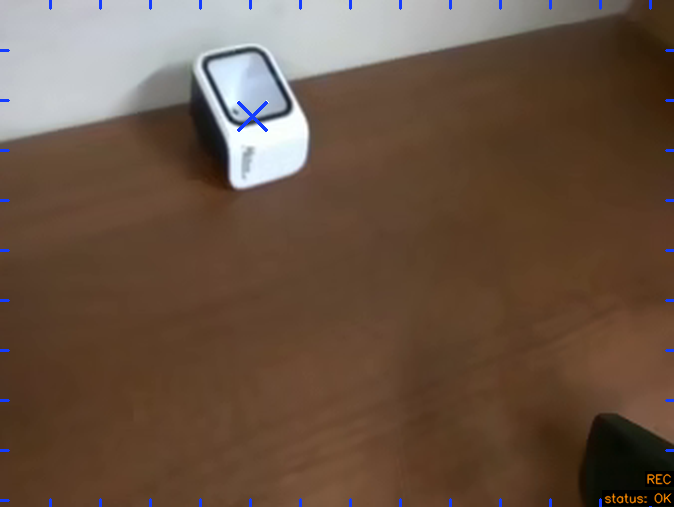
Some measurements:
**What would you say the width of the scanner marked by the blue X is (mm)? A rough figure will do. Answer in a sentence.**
The true width of the scanner marked by the blue X is 105 mm.

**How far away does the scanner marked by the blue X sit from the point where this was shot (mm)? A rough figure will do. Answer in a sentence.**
From the lens, the scanner marked by the blue X is about 620 mm away.

